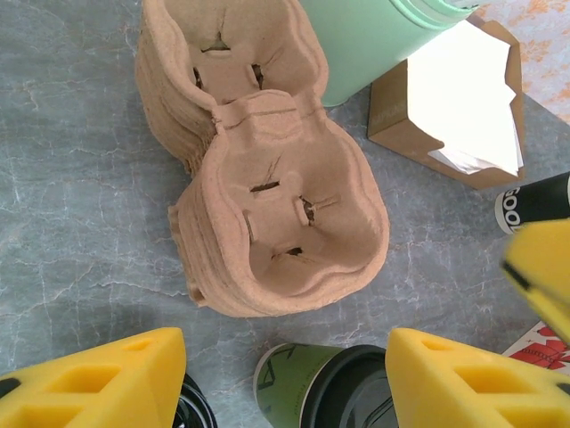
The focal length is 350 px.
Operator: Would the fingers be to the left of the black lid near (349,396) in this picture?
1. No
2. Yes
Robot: 2.
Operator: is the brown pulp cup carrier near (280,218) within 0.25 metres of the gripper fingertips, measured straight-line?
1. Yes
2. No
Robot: 1.
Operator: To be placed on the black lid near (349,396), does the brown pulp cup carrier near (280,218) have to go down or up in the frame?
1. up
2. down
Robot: 2.
